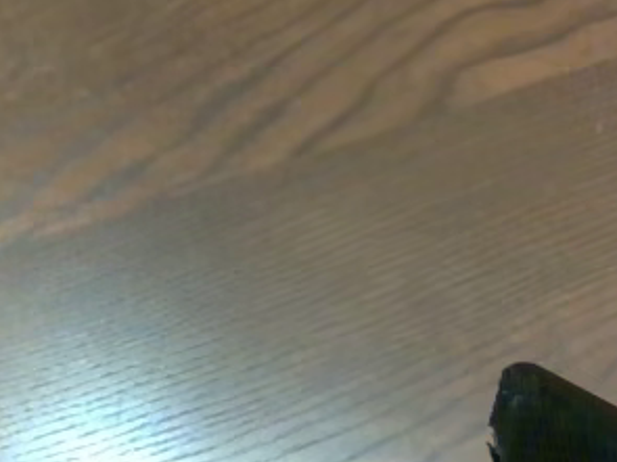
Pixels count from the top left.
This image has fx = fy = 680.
<question>How far is the spot at (364, 65) from me, looking through this camera? Use inches. Number only.</question>
<answer>13.7</answer>
<question>In the actual world, the spot at (103, 67) is how far from the spot at (371, 404)? Use inches. Number only.</question>
<answer>8.7</answer>
<question>What's the distance from my viewpoint to the spot at (74, 57)? Use inches. Number only.</question>
<answer>13.0</answer>
